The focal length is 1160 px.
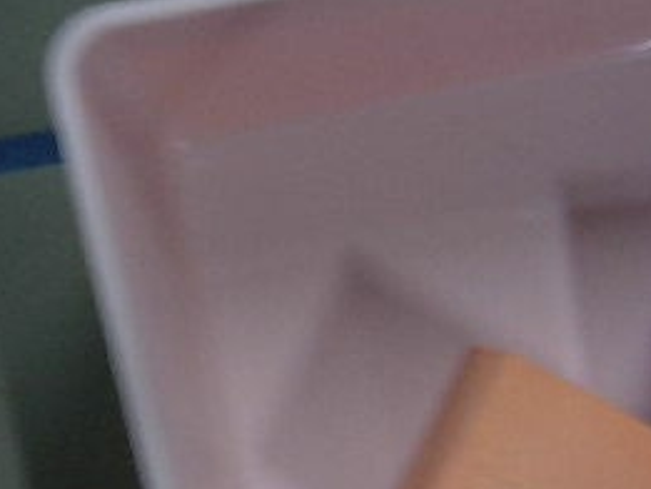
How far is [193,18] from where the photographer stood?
240 mm

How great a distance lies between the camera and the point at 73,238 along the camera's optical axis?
332 mm

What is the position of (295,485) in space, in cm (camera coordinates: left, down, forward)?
(0.8, 6.8, 32.7)

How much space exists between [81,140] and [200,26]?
1.37 inches

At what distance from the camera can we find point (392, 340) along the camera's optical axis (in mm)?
330

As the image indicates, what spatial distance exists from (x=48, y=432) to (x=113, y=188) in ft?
0.327

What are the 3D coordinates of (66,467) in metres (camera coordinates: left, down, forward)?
(0.074, 0.063, 0.328)

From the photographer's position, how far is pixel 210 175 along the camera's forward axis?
0.333 m

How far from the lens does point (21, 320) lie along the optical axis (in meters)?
0.331

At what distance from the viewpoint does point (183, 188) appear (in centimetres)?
33.3

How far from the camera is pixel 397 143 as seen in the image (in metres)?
0.334

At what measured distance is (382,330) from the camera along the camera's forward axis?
33.0 cm

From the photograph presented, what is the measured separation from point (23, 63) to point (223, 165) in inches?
2.58

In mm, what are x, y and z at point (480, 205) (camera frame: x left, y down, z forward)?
(-44, -11, 333)

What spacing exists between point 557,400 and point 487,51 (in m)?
0.095

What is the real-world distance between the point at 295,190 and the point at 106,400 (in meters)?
0.081

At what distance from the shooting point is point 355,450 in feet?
1.077

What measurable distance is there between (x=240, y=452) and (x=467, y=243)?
0.288 feet
